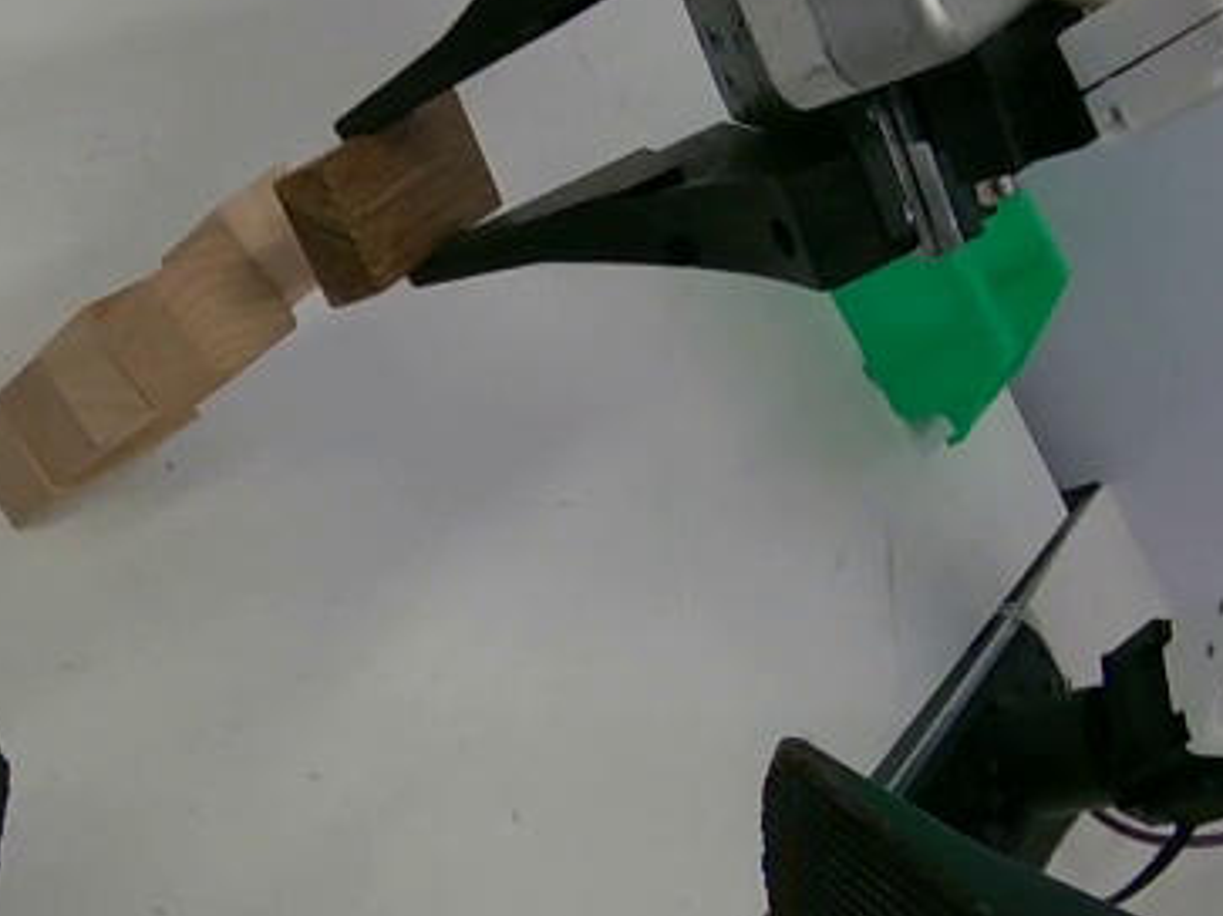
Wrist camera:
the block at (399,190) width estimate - 3 cm
